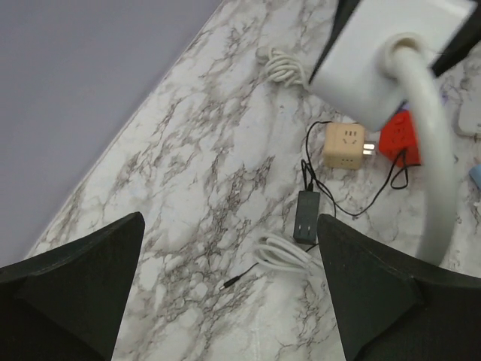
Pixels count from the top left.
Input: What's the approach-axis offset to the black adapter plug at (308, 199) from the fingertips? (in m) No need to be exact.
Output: 0.18 meters
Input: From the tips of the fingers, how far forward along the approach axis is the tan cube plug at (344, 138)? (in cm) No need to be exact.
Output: 26 centimeters
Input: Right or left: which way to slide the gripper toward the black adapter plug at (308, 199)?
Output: Right
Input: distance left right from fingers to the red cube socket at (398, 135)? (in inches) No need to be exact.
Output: Right: 9 inches
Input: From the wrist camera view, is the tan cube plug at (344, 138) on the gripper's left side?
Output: No
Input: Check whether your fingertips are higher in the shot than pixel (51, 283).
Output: Yes
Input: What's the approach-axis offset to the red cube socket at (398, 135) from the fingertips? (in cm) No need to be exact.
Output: 24 centimeters
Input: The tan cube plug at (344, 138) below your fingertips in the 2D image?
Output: No
